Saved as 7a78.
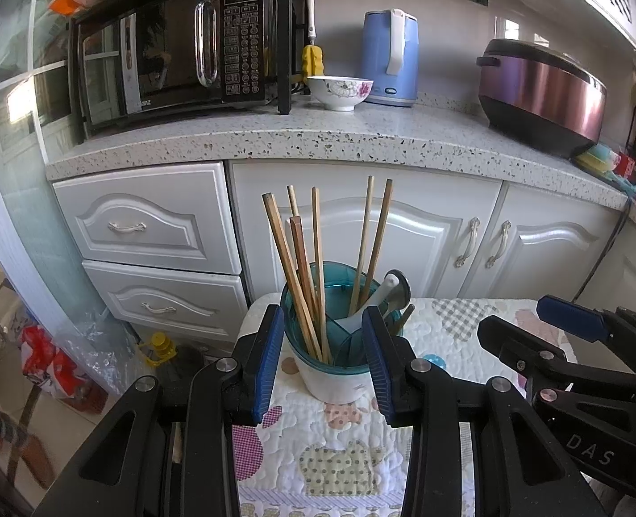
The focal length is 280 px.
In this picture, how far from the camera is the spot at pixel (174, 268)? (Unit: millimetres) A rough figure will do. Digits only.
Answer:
499
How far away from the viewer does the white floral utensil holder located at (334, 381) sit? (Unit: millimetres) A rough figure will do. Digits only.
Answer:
244
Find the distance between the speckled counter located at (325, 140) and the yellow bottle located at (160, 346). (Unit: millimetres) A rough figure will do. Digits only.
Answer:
553
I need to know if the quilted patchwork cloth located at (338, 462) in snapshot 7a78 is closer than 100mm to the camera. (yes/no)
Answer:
No
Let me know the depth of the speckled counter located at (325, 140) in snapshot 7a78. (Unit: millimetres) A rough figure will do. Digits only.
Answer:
334
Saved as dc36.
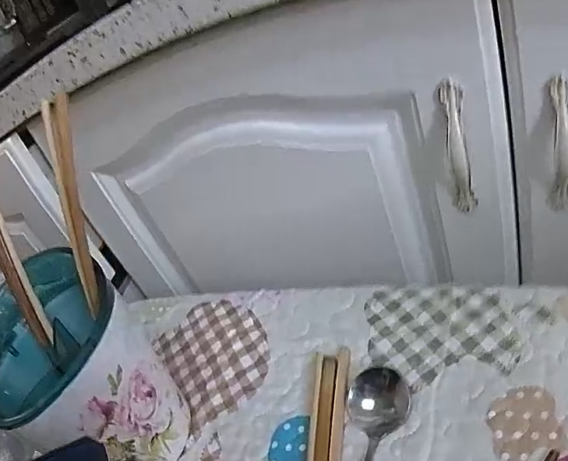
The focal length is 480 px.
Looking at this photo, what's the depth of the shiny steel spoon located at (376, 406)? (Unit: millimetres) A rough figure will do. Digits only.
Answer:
258
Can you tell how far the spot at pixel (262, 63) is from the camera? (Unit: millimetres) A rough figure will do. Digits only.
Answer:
335
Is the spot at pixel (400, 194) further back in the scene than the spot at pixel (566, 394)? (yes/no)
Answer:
Yes
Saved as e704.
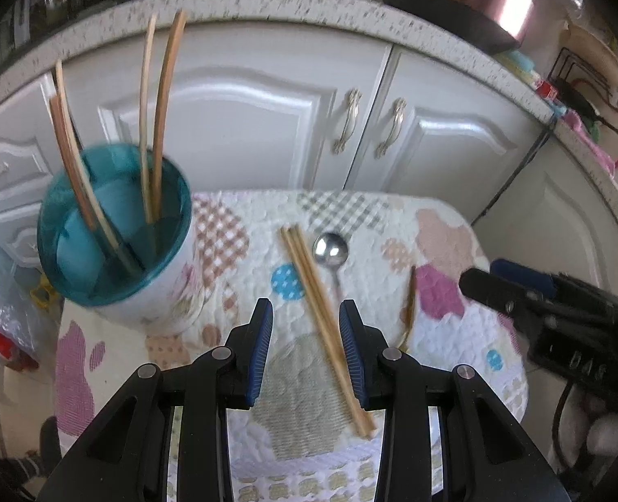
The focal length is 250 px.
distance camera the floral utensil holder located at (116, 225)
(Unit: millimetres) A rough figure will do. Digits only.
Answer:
162
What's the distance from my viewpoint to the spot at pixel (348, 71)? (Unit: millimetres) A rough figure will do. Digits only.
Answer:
251
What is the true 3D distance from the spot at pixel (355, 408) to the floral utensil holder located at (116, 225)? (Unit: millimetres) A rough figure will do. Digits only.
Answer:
260
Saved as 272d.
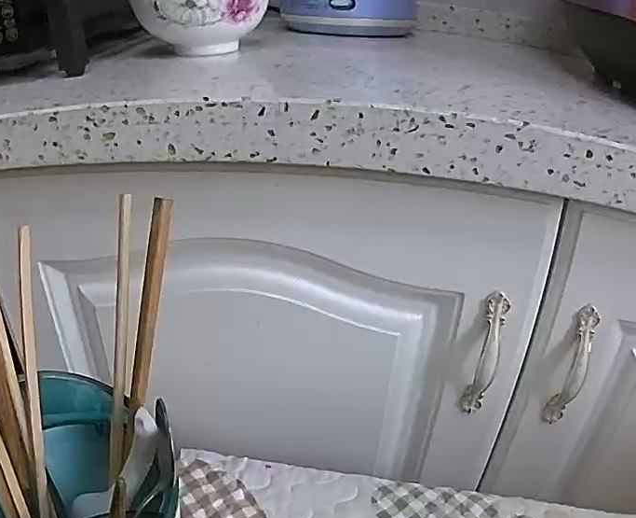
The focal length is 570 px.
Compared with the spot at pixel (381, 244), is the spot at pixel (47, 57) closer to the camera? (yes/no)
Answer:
No
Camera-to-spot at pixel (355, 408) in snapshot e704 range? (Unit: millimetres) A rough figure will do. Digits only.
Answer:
192
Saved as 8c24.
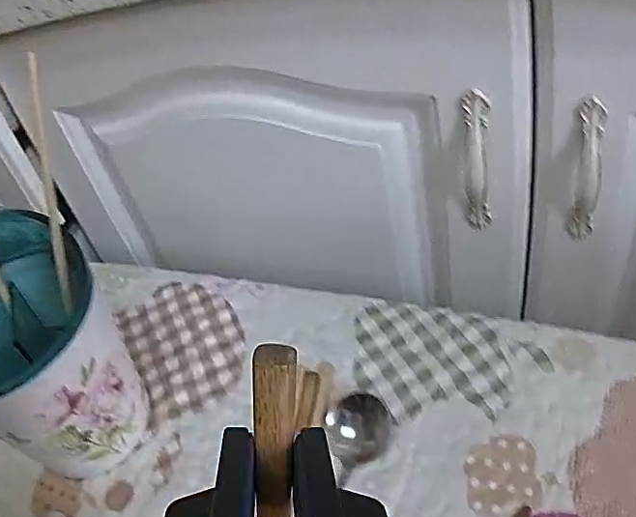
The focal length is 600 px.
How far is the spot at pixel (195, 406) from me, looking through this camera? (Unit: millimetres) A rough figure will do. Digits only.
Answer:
379
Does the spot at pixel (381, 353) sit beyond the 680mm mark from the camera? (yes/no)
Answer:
No
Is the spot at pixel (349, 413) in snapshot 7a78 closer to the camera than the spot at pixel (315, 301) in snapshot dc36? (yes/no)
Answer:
Yes
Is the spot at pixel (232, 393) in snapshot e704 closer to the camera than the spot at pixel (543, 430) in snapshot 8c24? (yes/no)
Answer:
Yes
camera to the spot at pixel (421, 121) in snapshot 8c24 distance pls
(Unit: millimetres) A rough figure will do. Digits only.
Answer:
375
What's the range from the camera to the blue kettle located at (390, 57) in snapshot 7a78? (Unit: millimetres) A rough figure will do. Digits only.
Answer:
446
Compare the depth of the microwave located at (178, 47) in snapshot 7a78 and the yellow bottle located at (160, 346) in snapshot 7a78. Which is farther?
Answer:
yellow bottle
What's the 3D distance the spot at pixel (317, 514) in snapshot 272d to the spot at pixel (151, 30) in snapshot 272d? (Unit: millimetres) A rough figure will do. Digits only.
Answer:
408
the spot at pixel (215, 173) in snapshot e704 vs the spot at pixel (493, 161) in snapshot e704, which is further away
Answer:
spot at pixel (493, 161) in snapshot e704
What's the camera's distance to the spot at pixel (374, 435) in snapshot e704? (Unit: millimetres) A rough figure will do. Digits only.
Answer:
181
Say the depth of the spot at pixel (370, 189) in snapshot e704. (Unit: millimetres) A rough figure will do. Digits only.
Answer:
446
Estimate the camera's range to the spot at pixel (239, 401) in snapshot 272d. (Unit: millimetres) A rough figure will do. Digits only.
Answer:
467
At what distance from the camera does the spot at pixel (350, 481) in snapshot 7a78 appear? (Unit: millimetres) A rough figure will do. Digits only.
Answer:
228
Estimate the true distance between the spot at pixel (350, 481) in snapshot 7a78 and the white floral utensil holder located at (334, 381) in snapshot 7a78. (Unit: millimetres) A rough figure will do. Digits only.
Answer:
131
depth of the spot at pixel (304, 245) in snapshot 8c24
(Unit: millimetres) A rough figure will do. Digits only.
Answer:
498
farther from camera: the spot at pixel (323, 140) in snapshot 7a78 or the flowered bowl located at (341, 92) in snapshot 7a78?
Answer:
flowered bowl located at (341, 92) in snapshot 7a78
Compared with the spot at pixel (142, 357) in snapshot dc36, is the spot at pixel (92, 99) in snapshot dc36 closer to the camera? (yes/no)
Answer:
No
